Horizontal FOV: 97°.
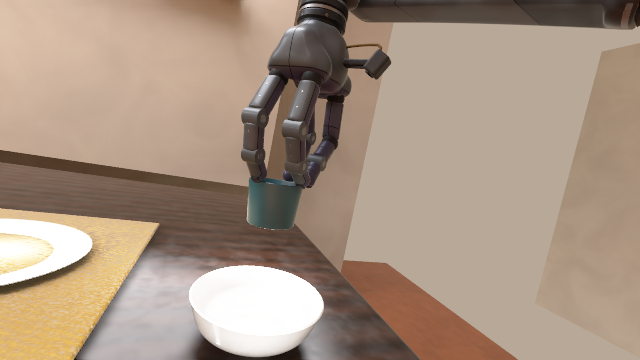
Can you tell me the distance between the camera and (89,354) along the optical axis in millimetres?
304

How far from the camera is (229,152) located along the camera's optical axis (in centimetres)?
147.7

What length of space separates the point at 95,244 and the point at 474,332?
2789 millimetres

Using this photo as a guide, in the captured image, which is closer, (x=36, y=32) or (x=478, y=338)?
(x=36, y=32)

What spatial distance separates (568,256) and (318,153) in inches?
157.57

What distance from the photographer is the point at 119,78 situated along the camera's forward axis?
4.182 feet

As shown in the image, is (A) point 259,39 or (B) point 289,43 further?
(A) point 259,39

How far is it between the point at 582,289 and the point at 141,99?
4.226 meters

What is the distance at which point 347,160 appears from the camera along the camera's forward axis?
2154mm

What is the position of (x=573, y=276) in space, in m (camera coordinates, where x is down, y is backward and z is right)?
(1.041, -3.074, 2.733)

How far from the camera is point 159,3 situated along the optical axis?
1287 millimetres

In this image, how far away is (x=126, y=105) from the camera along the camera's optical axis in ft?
4.257

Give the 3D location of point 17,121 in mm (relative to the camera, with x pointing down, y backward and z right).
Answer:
(-242, -1177, -1249)

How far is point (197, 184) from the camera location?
1818 mm

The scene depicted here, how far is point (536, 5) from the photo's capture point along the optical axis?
9.53 inches

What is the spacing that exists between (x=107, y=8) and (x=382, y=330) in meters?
1.606

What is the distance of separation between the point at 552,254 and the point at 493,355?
187.6cm

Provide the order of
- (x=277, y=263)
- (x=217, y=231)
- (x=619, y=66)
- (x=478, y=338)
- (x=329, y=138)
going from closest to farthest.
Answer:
(x=329, y=138)
(x=277, y=263)
(x=217, y=231)
(x=478, y=338)
(x=619, y=66)

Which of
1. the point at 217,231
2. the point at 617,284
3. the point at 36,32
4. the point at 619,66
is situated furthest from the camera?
the point at 619,66

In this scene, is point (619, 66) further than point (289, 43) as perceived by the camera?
Yes

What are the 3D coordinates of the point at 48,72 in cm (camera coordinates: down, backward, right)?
(-44.8, -118.9, -113.2)

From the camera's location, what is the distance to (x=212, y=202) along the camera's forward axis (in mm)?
1128

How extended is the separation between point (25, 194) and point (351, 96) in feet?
5.895
